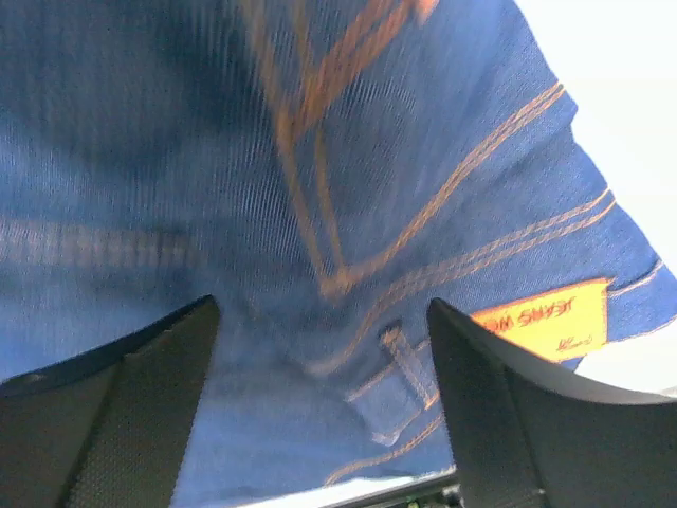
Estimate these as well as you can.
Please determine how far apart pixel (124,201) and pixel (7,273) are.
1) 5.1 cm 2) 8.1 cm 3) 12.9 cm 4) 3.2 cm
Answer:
1)
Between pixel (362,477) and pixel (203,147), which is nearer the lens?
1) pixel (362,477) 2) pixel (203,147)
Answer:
2)
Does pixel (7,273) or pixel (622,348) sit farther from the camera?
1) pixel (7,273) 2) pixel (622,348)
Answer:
2)
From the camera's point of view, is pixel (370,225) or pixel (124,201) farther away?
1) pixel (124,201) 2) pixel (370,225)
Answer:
2)
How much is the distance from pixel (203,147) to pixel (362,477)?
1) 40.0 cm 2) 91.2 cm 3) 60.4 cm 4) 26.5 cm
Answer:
4)
